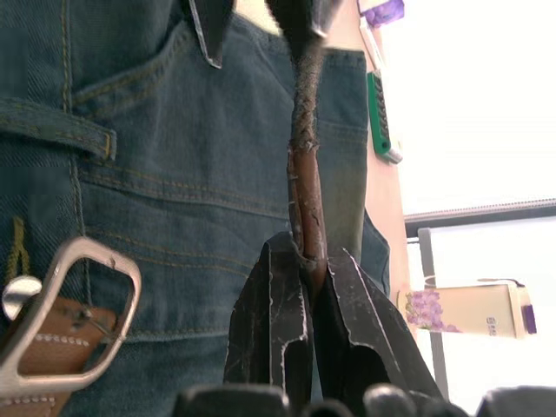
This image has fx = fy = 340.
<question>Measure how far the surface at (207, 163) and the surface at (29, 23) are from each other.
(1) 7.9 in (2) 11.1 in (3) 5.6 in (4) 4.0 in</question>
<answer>(4) 4.0 in</answer>
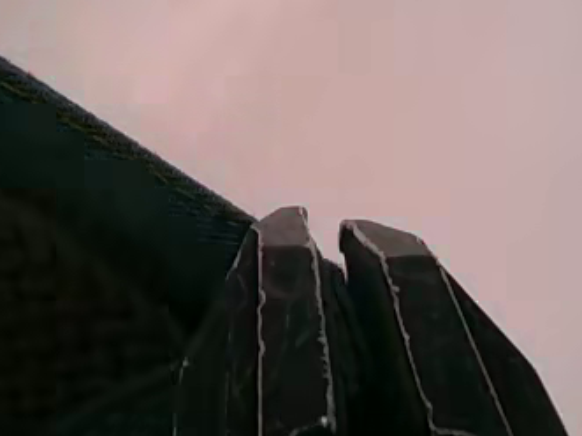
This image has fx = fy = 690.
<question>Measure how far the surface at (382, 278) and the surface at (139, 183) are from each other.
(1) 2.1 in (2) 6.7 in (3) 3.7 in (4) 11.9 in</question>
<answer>(1) 2.1 in</answer>
